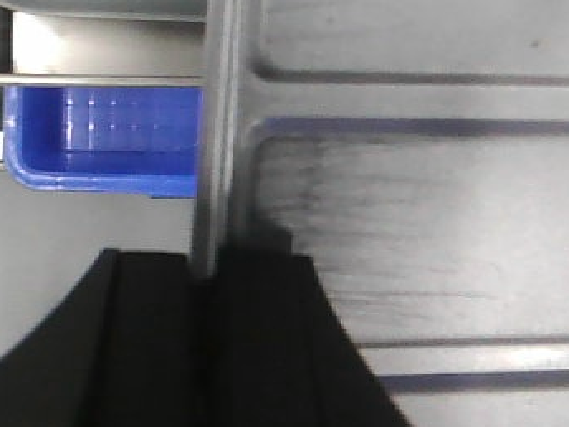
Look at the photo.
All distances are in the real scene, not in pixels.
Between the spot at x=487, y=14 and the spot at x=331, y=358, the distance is 7.0 centimeters.
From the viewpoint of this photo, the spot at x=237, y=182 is 12.7 centimeters away.
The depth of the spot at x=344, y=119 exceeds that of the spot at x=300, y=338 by 3.6 centimeters.
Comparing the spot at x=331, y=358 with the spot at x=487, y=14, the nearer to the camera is the spot at x=331, y=358.
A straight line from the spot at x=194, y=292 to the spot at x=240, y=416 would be 2.9 centimeters long.
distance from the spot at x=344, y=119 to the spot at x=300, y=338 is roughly 4.7 centimeters
